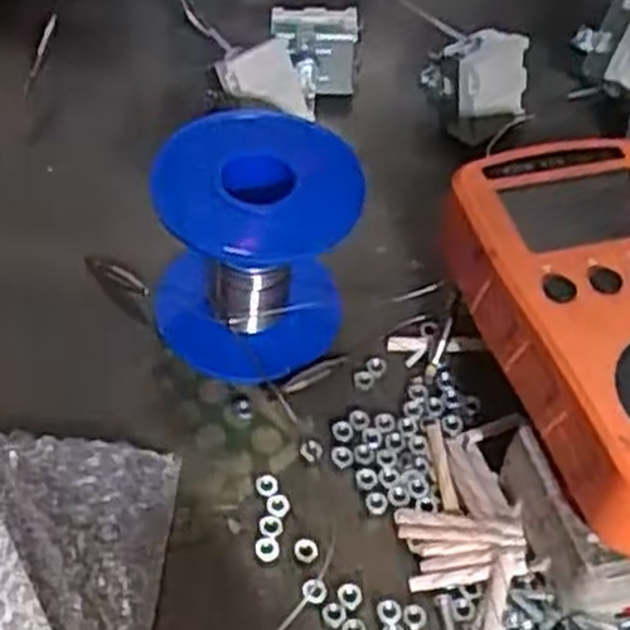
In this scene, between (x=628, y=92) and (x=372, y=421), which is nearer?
(x=372, y=421)

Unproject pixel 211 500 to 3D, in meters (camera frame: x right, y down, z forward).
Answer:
(-0.032, 0.058, 0.295)

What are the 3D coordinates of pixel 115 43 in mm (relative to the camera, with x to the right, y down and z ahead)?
(-92, -125, 441)

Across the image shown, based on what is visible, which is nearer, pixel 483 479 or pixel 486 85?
pixel 483 479

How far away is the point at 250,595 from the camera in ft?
0.903

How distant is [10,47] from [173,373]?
0.194m

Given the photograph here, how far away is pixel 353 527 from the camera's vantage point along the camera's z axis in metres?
0.292

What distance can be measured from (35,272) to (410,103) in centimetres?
17.7

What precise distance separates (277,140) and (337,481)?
4.31 inches

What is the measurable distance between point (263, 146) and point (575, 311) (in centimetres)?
10.8

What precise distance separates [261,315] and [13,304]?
9.4cm

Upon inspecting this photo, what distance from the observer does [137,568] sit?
0.261 m

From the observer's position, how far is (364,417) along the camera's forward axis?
317 millimetres

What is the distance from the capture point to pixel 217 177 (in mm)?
295

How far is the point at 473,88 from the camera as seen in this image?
1.270 ft

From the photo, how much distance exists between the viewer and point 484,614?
27.3 cm

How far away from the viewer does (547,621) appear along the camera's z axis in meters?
0.273

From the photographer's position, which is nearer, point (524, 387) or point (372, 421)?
point (524, 387)

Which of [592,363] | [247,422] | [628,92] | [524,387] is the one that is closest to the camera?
[592,363]

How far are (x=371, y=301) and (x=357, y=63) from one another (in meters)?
0.127

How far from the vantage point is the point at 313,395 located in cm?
32.1

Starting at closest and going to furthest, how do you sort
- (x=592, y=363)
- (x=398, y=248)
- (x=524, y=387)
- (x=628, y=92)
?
(x=592, y=363) < (x=524, y=387) < (x=398, y=248) < (x=628, y=92)

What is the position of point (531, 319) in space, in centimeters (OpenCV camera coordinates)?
(5.8, 0.1, 26.5)
